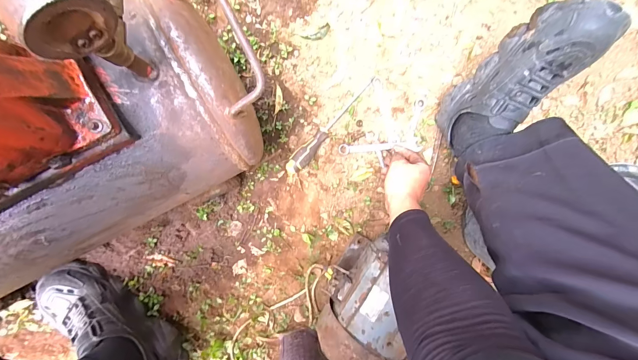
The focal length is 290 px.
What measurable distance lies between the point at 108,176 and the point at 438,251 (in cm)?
35.7

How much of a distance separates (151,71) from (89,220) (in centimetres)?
17.6

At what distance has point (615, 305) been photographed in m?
0.222

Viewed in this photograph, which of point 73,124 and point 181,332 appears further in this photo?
point 181,332

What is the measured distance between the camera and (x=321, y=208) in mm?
603

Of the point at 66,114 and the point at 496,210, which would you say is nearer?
the point at 66,114

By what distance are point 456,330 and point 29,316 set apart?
72.5cm

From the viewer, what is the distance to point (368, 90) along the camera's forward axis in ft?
1.914

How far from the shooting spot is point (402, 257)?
0.363 m

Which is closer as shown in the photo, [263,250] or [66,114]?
[66,114]

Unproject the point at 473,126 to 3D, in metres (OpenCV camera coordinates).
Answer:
(0.251, -0.087, 0.479)

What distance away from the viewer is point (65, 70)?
23.0 centimetres

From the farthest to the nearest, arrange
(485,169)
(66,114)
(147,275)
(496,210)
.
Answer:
(147,275) → (485,169) → (496,210) → (66,114)

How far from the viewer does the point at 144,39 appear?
266 mm

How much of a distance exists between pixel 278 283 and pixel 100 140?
17.63 inches

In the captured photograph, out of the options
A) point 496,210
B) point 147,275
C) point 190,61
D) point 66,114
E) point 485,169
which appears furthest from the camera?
point 147,275

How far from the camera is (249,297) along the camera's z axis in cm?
59.9

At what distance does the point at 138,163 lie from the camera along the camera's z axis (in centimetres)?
29.4

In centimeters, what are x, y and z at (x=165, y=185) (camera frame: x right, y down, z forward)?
(-16.8, 0.6, 32.3)

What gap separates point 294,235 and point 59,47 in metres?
0.483

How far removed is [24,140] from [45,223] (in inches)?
5.48

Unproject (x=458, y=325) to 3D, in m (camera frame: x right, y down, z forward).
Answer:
(0.122, 0.127, 0.259)

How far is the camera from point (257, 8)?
1.754ft
